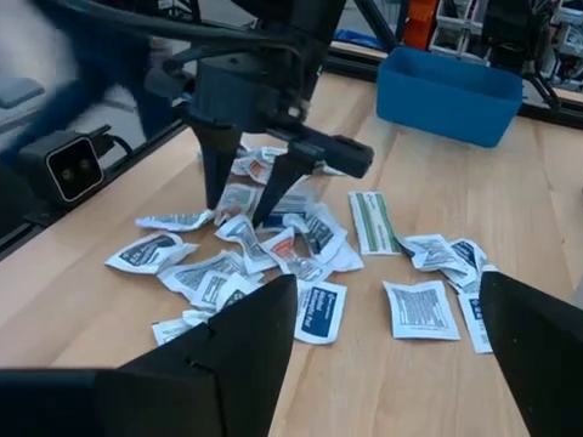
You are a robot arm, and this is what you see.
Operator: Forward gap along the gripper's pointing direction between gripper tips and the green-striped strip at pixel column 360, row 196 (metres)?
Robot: 0.276
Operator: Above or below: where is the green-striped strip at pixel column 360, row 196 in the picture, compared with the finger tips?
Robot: Above
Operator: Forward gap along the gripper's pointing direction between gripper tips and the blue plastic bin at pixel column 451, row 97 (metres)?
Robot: 0.411
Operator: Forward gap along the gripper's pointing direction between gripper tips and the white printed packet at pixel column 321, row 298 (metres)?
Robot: 0.151
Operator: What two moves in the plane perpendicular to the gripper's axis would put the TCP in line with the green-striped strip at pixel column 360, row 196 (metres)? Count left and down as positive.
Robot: [0.001, 0.059]
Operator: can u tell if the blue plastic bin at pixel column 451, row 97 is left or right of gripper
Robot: right
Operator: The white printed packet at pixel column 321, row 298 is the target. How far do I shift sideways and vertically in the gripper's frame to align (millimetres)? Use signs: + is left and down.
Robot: [31, 97]
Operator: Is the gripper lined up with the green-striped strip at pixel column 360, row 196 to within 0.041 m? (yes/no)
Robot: No
